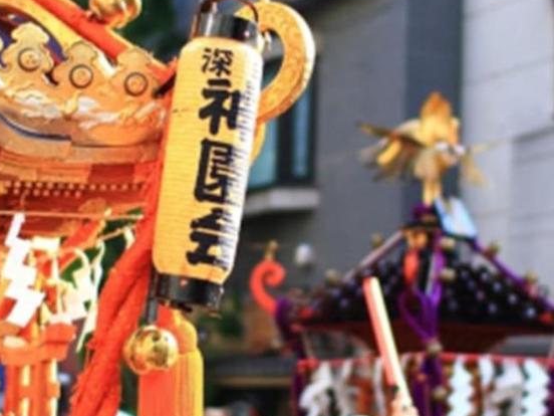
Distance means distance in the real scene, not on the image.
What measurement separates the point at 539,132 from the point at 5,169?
1114cm

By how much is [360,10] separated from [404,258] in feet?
21.5

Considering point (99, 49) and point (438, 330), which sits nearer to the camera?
point (99, 49)

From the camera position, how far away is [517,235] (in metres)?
16.0

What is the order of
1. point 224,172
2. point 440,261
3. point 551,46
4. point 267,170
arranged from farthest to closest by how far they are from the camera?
point 267,170 → point 551,46 → point 440,261 → point 224,172

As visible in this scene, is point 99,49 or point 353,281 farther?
point 353,281

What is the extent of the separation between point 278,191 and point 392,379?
40.5 ft

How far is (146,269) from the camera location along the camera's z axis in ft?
15.9

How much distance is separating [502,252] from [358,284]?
4514 mm

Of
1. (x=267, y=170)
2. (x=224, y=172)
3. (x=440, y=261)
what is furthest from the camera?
(x=267, y=170)

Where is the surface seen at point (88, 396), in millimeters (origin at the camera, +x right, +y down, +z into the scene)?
(-570, 570, 4814)

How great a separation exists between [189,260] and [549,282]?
1114 centimetres

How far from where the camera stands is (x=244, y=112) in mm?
4750

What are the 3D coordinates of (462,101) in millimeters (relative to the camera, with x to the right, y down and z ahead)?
(1971, -1128, 17071)

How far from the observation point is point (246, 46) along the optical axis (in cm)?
479

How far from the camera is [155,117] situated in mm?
5016

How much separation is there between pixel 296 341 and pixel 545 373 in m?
2.39

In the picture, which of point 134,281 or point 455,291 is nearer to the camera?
point 134,281

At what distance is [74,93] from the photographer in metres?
5.00

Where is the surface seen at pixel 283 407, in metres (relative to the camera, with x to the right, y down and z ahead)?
(0.08, 2.34, 18.75)

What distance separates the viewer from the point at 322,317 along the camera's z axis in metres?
12.1

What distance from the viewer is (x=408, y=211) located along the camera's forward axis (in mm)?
16924

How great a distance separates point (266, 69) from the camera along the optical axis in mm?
17384
